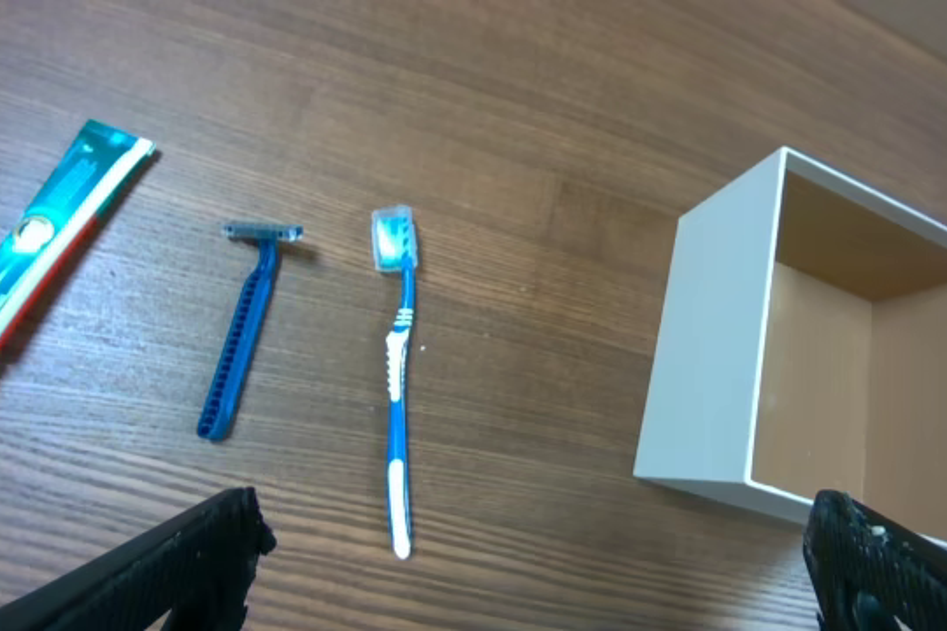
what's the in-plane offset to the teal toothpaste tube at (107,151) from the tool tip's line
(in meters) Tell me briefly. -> Approximately 0.215 m left and 0.022 m up.
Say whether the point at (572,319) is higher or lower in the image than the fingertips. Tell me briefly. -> In the image, the point at (572,319) appears higher than the fingertips.
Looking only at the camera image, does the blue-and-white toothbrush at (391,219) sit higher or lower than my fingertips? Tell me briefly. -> The blue-and-white toothbrush at (391,219) is higher in the camera image.
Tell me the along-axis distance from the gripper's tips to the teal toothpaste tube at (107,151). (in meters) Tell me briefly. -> Roughly 0.220 m ahead of the tips.
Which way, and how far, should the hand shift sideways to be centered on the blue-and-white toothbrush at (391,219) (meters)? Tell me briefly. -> Looks like 0.080 m left.
